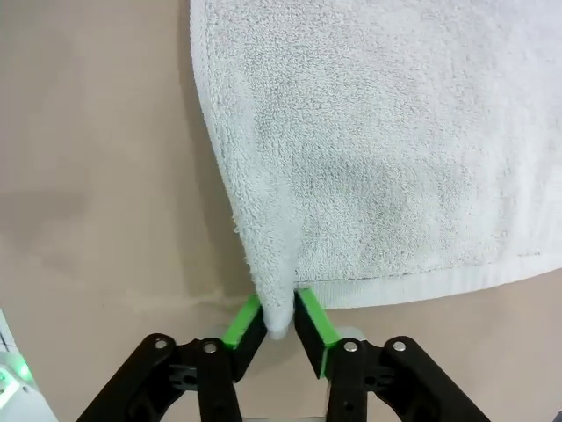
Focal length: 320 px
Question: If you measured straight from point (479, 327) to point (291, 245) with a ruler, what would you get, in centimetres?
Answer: 14.5

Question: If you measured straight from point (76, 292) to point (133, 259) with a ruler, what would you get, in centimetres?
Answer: 4.2

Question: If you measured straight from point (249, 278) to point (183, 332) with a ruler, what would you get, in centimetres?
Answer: 4.7

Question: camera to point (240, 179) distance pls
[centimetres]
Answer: 12.4

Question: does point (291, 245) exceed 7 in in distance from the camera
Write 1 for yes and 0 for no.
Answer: 0

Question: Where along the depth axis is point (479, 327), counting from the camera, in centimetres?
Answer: 17.3

